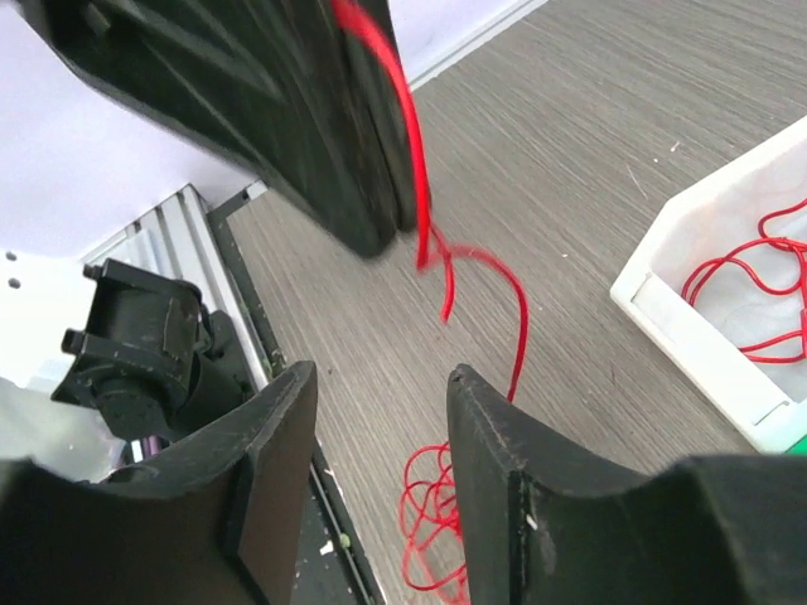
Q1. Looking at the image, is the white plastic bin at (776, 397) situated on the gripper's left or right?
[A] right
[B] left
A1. [A]

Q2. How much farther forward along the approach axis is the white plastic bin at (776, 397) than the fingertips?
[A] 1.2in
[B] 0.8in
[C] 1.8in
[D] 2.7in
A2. [C]

